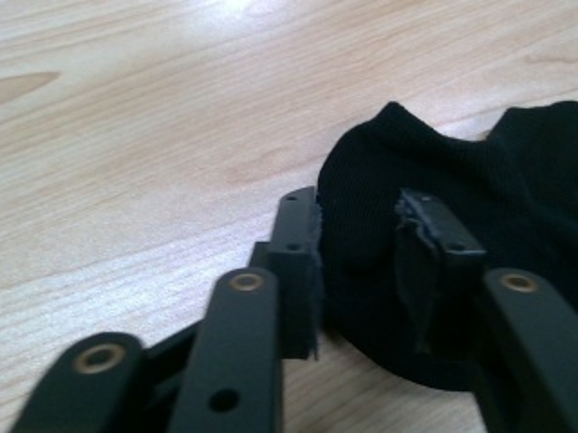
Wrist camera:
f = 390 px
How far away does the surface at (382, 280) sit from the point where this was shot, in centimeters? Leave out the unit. 9.6
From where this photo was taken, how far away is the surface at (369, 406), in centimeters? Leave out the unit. 9.9
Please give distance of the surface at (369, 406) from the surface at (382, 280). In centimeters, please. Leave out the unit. 3.3
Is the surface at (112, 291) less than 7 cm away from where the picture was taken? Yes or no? No
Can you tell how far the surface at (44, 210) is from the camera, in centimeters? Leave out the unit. 11.2
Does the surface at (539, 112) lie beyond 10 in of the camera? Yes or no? No
